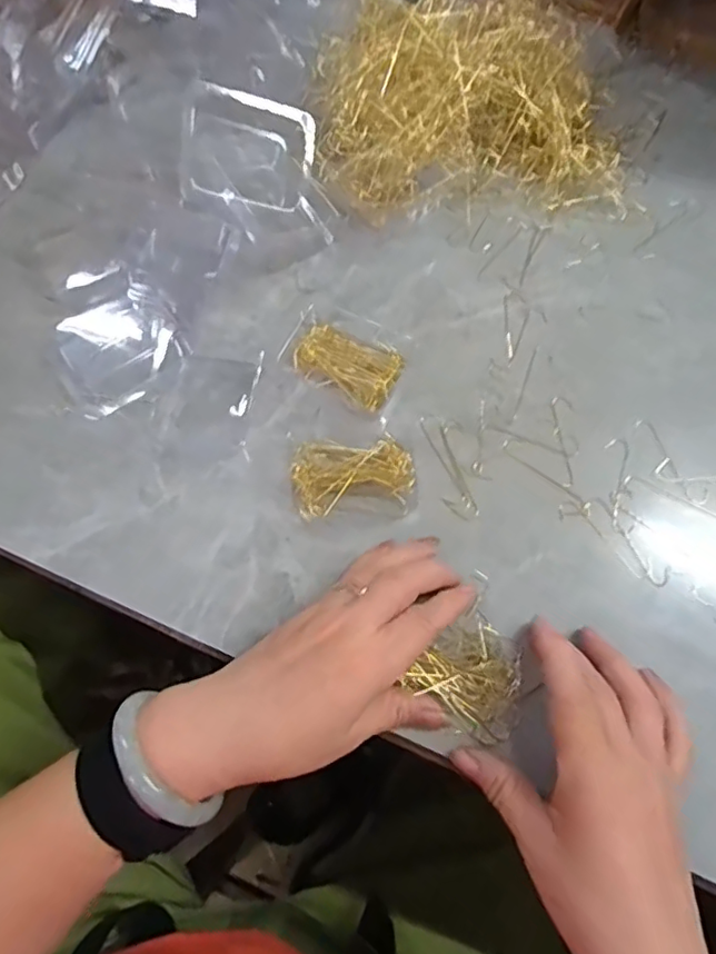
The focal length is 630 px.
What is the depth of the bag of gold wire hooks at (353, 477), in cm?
38.3
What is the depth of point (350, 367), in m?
0.404
